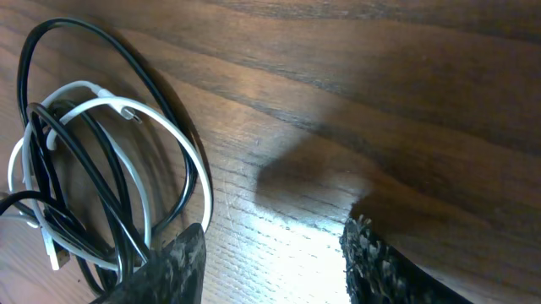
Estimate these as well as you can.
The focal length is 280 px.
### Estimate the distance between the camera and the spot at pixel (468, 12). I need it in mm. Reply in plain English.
Along the camera's viewing axis, the spot at pixel (468, 12) is 69 mm out.

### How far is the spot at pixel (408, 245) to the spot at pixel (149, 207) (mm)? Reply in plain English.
distance from the spot at pixel (408, 245) to the spot at pixel (149, 207) is roughly 121 mm

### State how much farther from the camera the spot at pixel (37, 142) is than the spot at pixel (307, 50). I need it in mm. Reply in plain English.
The additional distance from the camera to the spot at pixel (37, 142), beyond the spot at pixel (307, 50), is 65 mm.

